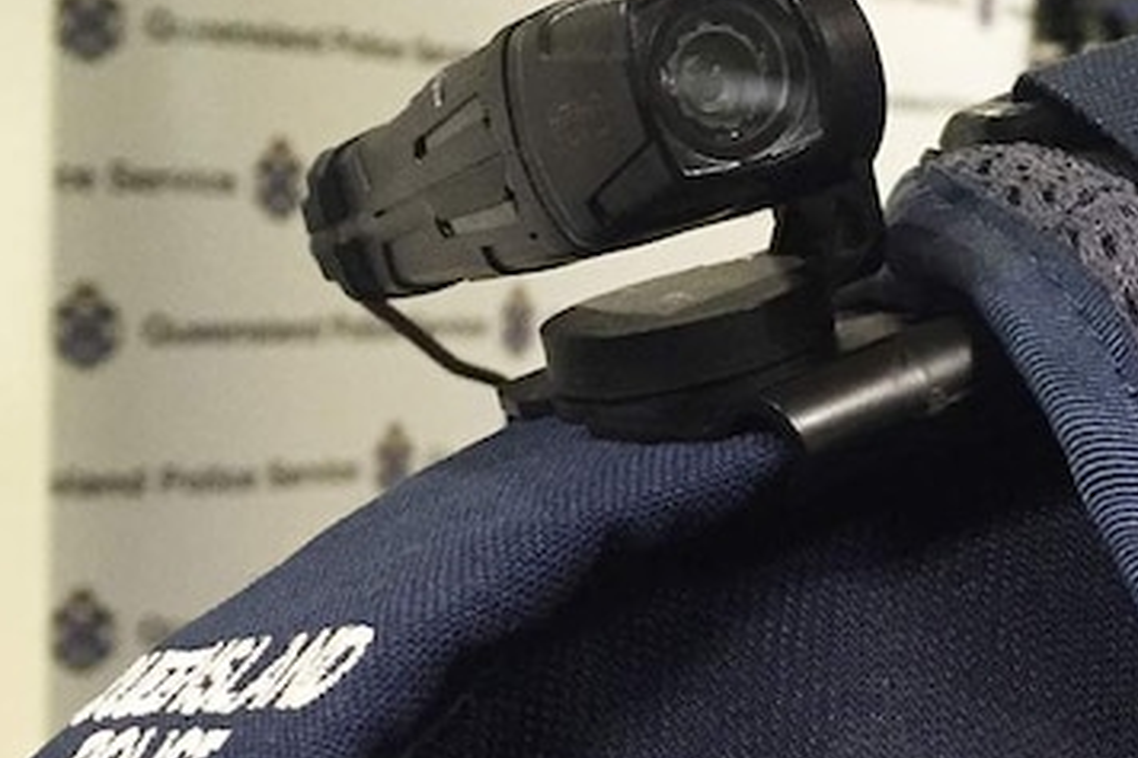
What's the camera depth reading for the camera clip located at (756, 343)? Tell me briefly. 217 millimetres from the camera.
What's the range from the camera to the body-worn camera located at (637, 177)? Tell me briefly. Around 215 millimetres.
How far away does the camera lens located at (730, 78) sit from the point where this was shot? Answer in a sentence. It's about 222 millimetres away.
